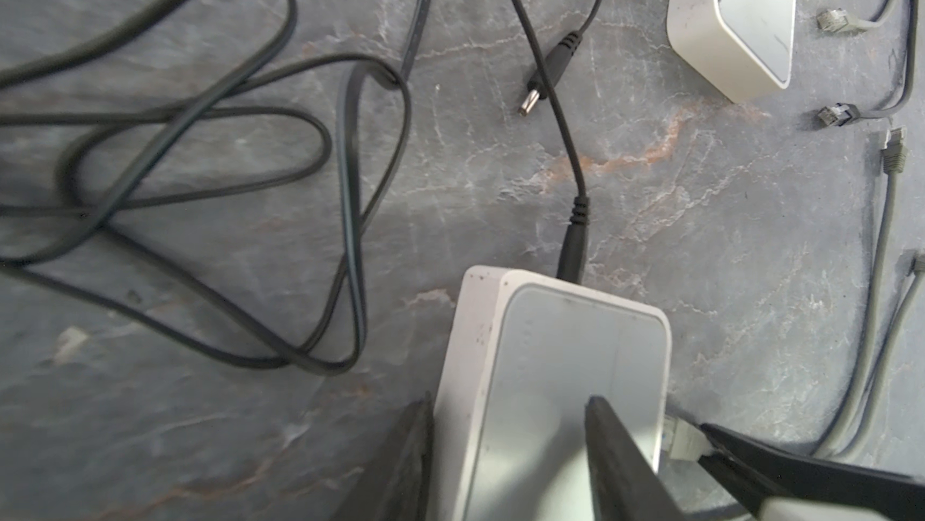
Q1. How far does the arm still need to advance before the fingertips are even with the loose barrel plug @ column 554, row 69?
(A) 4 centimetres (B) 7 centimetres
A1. (B)

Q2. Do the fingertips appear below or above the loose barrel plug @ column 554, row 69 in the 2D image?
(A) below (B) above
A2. (A)

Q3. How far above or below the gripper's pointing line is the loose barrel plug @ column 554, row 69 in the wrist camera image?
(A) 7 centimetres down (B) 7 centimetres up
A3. (B)

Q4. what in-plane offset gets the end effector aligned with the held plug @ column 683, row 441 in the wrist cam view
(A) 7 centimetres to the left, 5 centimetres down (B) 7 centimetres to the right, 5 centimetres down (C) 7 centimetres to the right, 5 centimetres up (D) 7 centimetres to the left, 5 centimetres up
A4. (B)

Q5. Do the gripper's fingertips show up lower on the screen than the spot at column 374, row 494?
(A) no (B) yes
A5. (A)

